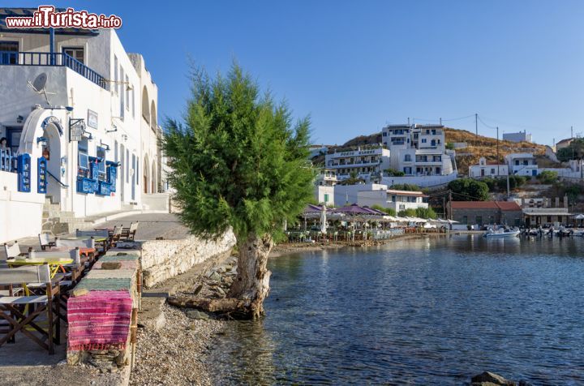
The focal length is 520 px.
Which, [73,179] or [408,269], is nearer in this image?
[73,179]

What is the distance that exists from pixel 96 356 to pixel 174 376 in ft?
8.25

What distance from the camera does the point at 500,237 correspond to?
75.8 m

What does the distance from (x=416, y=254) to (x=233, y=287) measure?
30.6 m

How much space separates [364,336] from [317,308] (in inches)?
156

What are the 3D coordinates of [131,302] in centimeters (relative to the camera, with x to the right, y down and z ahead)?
(-204, 139, 663)

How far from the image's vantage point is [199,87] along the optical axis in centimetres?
1396

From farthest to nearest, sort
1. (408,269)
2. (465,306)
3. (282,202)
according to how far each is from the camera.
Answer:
(408,269) > (465,306) > (282,202)

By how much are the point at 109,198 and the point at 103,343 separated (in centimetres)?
2225

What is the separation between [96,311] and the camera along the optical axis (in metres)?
6.42

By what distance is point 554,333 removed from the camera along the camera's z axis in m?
14.0

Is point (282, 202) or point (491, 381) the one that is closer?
point (491, 381)

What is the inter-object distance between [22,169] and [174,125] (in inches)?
290

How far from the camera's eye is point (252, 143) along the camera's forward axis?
13.0 meters

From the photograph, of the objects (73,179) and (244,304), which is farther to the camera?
(73,179)

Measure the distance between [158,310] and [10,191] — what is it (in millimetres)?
8117

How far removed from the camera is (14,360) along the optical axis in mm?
6453

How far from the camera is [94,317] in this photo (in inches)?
251

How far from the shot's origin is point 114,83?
27.7 metres

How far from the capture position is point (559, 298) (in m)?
20.2

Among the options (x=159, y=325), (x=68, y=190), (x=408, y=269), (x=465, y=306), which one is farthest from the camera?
(x=408, y=269)

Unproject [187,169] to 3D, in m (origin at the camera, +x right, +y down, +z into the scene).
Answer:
(-2.60, -0.58, 13.03)

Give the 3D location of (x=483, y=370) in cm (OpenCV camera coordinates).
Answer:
(389, 361, 1062)
